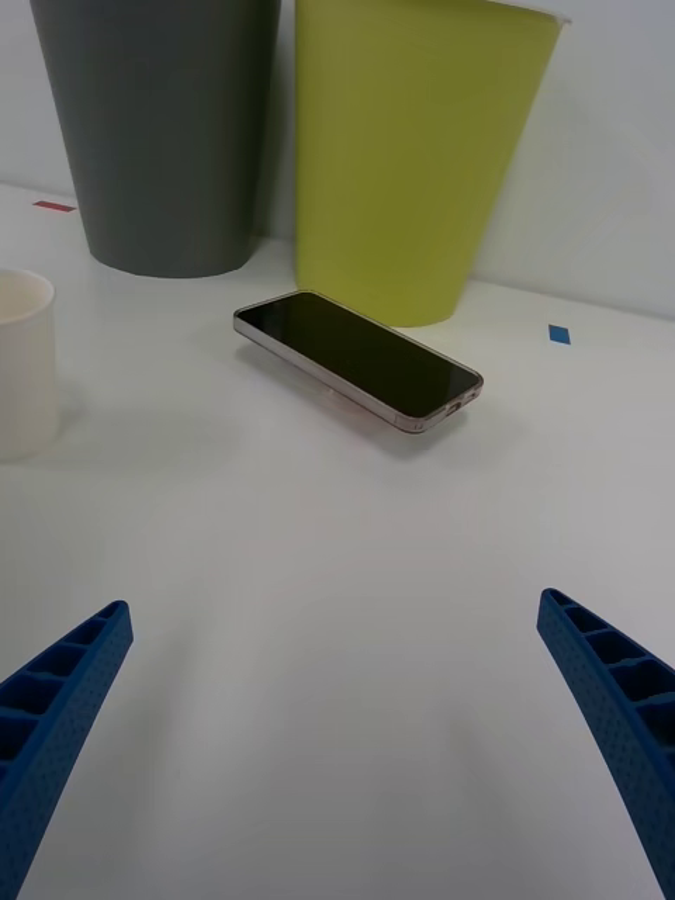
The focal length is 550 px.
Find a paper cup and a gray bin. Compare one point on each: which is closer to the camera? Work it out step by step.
Paper cup: at (21, 367), depth: about 27.2 cm
Gray bin: at (161, 127), depth: about 41.6 cm
Comparison: 27.2 < 41.6
Answer: paper cup
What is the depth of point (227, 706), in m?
0.206
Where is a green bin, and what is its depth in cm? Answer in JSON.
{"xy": [415, 155], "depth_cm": 39.0}
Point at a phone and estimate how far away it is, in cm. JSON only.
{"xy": [359, 357], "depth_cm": 35.0}
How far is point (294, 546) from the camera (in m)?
0.272
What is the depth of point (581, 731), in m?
0.215
